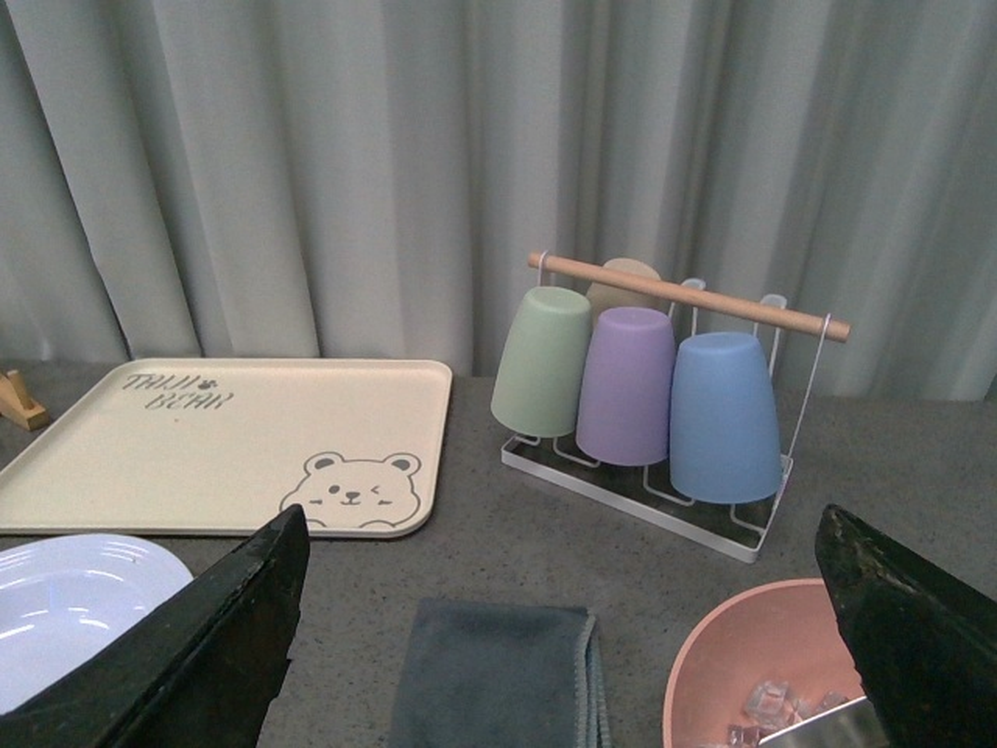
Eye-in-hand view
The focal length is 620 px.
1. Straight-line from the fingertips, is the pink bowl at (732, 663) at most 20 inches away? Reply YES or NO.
YES
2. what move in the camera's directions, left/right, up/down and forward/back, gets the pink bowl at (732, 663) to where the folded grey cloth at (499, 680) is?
Left: 4.7 inches, down: 1.4 inches, forward: 2.3 inches
